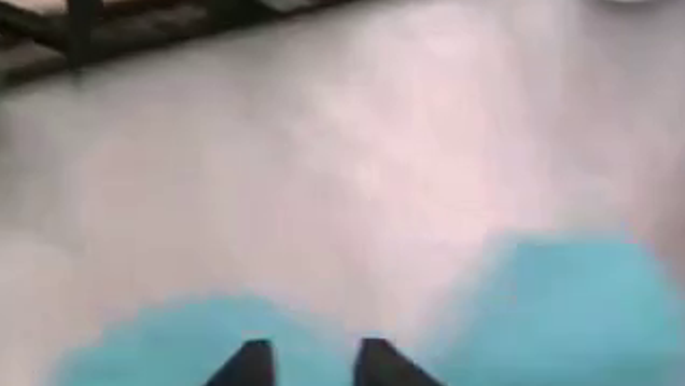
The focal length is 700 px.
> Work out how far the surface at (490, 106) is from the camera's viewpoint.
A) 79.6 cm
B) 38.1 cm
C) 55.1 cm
C)
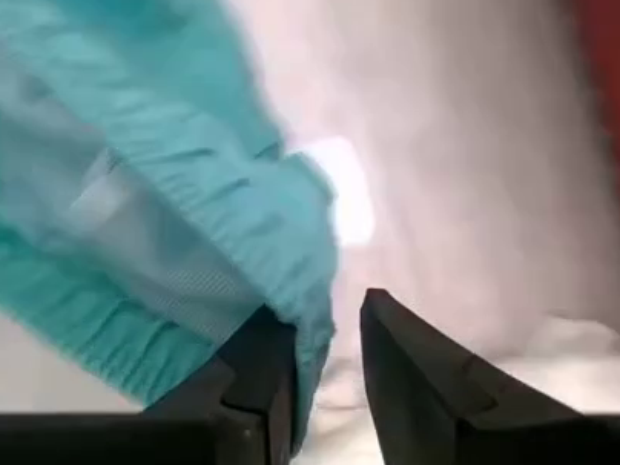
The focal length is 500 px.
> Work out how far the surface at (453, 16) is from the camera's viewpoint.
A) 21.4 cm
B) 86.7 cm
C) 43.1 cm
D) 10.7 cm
C)
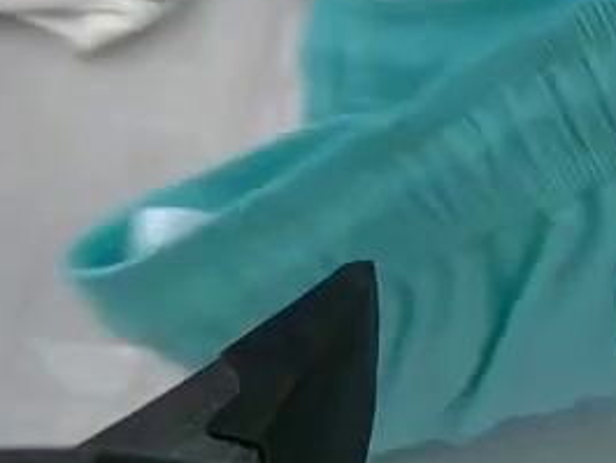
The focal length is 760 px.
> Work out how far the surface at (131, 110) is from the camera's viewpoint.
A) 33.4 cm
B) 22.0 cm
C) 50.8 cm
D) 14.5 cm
C)
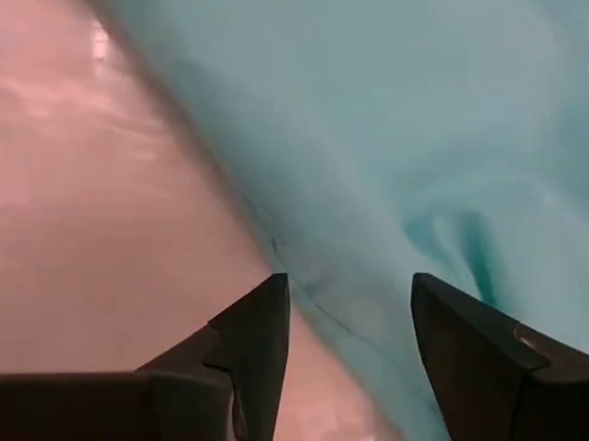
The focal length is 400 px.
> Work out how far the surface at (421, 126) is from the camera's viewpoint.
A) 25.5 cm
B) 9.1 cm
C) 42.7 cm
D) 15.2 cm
D)
